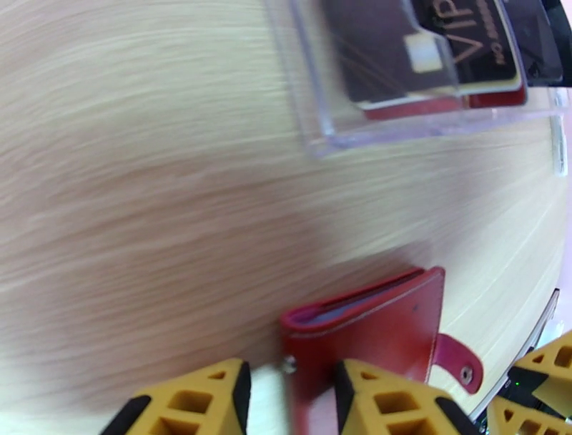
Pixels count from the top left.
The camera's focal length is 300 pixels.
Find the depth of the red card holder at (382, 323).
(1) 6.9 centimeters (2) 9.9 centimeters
2
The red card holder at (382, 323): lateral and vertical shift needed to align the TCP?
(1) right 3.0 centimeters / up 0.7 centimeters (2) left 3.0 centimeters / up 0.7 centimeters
1
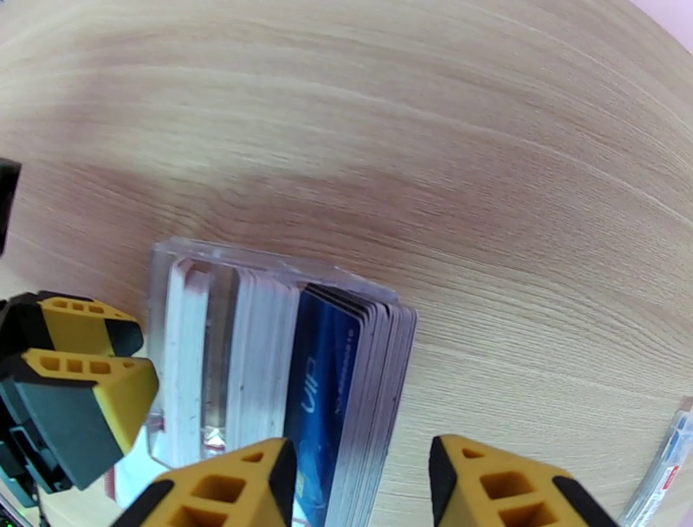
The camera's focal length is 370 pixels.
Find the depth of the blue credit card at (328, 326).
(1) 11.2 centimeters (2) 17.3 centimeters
1
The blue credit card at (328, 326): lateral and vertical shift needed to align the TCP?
Left 1.2 centimeters / up 1.8 centimeters
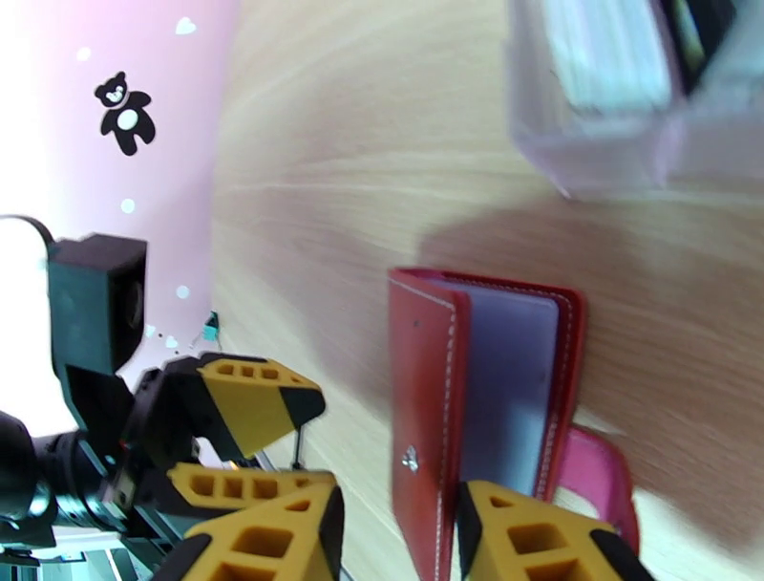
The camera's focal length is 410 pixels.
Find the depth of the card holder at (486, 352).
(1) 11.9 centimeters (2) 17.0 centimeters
1
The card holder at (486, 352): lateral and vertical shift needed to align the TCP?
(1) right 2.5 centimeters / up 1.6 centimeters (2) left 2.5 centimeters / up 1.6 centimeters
1
